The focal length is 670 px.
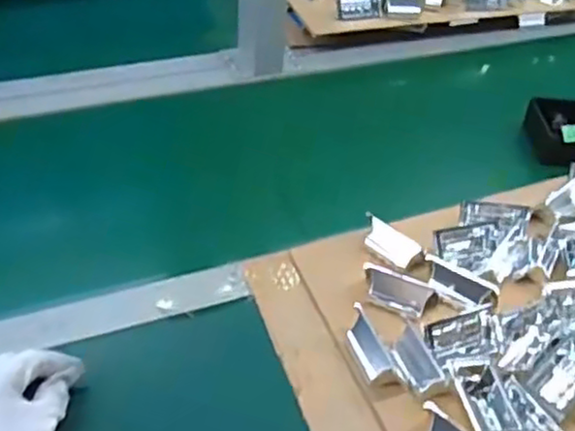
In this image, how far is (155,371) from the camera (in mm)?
536

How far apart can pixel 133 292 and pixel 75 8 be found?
66.8 centimetres

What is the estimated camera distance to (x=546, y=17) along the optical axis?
1.00 metres

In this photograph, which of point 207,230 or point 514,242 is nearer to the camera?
point 514,242

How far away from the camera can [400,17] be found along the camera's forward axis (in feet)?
2.96

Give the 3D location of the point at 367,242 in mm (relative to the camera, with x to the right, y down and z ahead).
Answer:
(74, 23, 623)

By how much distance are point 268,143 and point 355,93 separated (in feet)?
0.46

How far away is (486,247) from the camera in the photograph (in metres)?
0.63

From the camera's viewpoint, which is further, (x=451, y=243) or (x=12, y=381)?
(x=451, y=243)

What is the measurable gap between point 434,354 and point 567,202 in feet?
0.80

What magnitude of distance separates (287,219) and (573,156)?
0.38 m

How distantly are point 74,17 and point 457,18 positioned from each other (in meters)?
0.62

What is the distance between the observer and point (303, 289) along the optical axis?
23.45 inches

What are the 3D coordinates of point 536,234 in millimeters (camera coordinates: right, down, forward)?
(240, 17, 647)

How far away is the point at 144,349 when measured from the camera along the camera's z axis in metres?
0.55

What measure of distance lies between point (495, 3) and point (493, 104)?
0.513 ft

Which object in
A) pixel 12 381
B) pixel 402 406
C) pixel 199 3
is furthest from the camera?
pixel 199 3

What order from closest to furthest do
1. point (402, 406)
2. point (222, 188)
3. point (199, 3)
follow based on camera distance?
point (402, 406), point (222, 188), point (199, 3)

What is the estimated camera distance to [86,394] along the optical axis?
509 mm

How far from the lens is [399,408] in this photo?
0.51 meters

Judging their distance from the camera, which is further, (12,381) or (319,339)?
(319,339)

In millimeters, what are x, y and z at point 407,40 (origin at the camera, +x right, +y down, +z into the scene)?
(176, -256, 948)

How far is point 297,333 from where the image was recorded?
56.8cm
